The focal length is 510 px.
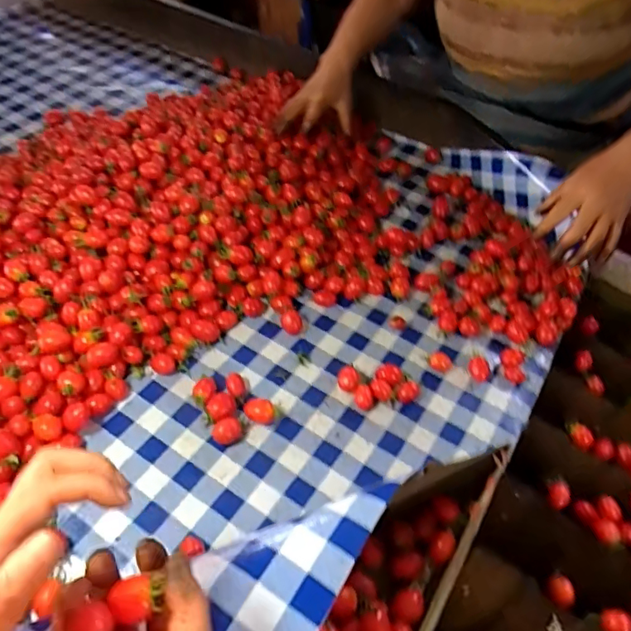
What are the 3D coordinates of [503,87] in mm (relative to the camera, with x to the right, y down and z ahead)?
(284, -344, 770)

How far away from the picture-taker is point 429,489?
463 millimetres

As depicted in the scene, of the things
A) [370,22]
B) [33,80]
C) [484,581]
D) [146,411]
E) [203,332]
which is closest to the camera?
[484,581]

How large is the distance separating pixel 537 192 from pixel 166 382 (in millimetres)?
590

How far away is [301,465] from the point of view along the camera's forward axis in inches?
20.36

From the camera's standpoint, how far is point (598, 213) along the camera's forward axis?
2.066 ft

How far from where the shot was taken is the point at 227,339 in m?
0.621

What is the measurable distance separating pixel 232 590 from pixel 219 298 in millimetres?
372

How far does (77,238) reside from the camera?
26.28 inches

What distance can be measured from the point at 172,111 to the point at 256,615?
0.797m

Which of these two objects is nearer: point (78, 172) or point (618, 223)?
point (618, 223)

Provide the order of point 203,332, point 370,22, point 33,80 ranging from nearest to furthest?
point 203,332
point 370,22
point 33,80

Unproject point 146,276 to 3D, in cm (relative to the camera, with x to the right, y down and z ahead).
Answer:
(-21.7, -5.0, 65.5)

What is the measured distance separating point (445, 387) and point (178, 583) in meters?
0.393

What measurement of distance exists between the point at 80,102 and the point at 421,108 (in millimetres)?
673

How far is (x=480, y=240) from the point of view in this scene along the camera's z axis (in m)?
0.783

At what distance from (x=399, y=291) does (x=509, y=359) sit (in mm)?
162

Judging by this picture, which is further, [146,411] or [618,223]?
[618,223]

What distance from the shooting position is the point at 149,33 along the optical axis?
121.7 cm

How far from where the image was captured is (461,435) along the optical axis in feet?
1.823

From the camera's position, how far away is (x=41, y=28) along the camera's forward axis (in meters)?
1.222

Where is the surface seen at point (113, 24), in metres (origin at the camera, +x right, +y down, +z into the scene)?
(-0.470, -0.678, 1.191)
